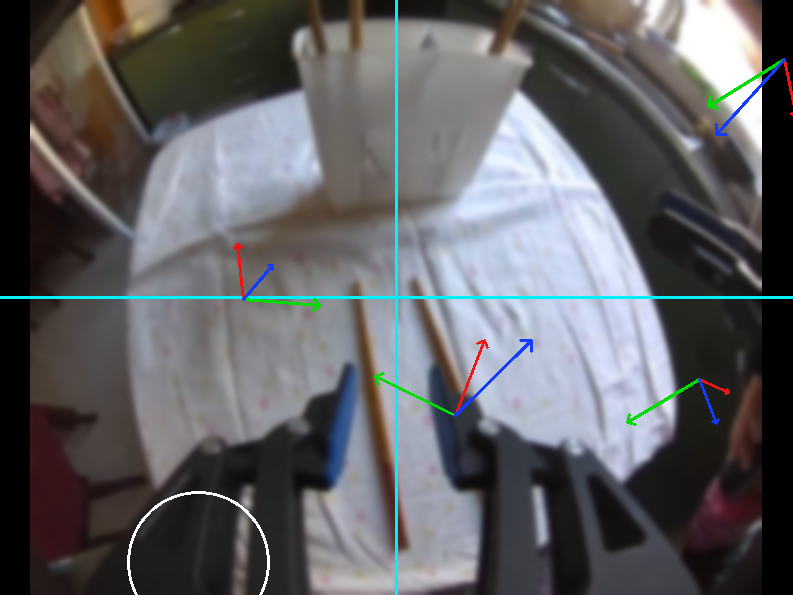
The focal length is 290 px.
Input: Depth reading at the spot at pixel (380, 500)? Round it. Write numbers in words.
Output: eighteen centimetres
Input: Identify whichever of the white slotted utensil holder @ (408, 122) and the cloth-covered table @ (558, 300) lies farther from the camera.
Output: the cloth-covered table
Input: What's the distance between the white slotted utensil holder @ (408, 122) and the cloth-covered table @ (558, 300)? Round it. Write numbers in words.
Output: twenty centimetres
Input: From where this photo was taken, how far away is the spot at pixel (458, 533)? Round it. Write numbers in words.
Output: seventeen centimetres
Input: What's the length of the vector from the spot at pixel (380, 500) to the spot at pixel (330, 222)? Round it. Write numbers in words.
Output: twenty-three centimetres
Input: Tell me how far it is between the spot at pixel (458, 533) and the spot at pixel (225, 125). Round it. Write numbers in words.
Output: fifty-three centimetres
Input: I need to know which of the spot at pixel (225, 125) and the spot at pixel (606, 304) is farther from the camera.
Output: the spot at pixel (225, 125)
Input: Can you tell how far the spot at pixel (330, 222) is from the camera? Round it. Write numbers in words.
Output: twenty-four centimetres
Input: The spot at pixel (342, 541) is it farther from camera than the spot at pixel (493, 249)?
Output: no
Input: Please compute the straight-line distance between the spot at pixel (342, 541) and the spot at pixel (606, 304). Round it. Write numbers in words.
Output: thirty-three centimetres
